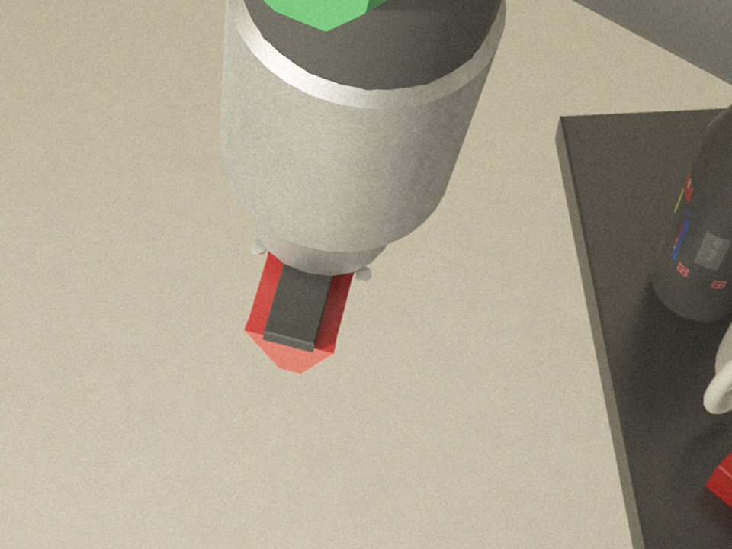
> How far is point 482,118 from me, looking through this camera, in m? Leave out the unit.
2.02
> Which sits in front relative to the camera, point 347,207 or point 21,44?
point 347,207
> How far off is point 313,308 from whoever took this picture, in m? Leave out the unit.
0.36
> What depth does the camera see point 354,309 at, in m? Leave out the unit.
1.82
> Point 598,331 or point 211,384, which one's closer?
point 598,331
